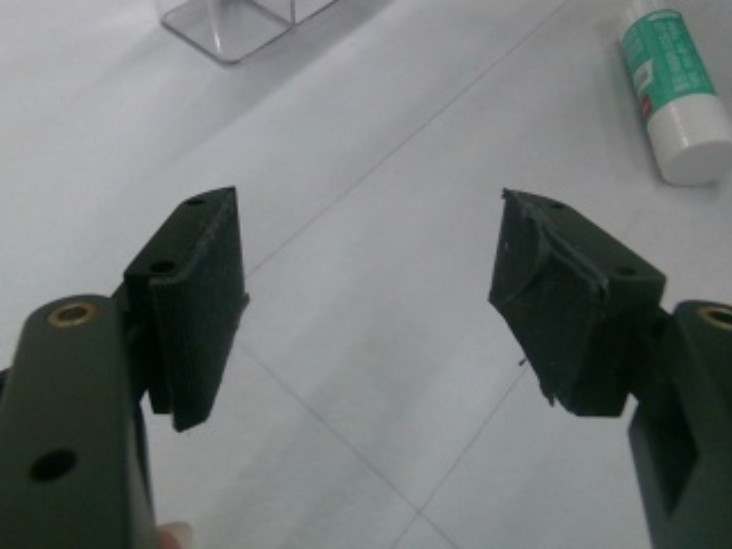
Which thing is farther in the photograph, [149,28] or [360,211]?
[149,28]

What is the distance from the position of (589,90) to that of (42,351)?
24.5 centimetres

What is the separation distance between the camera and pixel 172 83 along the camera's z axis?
22.4 centimetres

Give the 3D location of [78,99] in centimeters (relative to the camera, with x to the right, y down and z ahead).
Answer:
(-13.0, -8.0, 21.5)

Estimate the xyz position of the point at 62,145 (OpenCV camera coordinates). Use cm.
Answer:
(-12.9, -5.5, 20.1)

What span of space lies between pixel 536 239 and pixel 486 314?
7.7cm

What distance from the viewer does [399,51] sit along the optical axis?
24.2 cm

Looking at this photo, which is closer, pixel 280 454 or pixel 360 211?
pixel 280 454

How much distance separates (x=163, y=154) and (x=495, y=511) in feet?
0.586

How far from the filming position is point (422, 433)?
15.1 centimetres

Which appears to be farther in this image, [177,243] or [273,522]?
[273,522]

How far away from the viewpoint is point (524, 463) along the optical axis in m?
0.149

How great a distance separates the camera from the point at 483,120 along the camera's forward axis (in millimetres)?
222

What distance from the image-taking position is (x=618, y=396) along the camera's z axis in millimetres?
88

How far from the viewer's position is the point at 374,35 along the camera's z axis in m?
0.248

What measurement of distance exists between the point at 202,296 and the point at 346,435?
84 mm

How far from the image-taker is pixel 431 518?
0.139 metres
